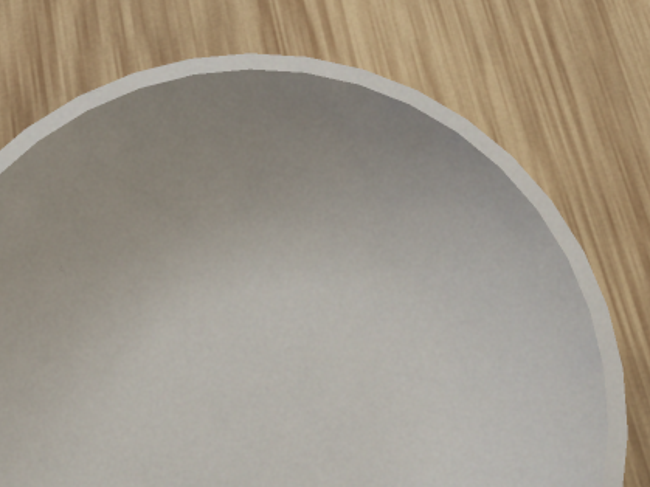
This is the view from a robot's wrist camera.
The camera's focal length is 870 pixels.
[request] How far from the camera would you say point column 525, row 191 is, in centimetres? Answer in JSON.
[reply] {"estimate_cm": 14.2}
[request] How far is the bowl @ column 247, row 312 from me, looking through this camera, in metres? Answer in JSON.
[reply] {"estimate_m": 0.160}
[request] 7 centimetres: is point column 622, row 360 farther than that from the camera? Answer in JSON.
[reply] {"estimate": true}
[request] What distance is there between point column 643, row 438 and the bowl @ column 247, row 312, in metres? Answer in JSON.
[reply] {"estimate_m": 0.077}
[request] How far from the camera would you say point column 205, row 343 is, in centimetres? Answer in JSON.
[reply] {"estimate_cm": 15.8}
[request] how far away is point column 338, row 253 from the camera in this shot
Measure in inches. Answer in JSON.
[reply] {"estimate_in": 6.4}
